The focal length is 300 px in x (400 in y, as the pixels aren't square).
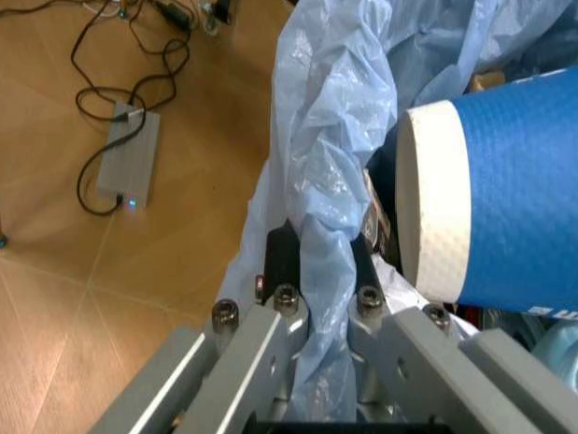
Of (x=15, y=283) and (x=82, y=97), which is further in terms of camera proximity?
(x=82, y=97)

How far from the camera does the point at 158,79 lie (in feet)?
3.675

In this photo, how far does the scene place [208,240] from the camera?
971 mm

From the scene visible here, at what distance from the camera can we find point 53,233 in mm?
790

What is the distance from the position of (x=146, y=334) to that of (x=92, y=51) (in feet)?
2.507

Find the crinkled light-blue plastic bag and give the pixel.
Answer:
[329, 210]

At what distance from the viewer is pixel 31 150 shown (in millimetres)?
842

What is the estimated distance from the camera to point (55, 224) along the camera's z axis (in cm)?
79.8

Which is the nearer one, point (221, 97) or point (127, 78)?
point (127, 78)

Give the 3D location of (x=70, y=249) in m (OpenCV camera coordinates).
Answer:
(-0.575, 0.064, 0.793)

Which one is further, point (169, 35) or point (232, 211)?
point (169, 35)

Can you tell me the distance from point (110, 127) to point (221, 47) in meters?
0.597

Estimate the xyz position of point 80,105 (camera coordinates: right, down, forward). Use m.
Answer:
(-0.656, -0.263, 0.952)

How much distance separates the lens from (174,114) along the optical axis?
3.591 feet

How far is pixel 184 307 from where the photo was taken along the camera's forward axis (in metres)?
0.862

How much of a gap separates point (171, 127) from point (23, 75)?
1.408 ft

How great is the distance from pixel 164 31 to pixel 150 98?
11.35 inches

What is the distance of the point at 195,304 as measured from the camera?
878mm
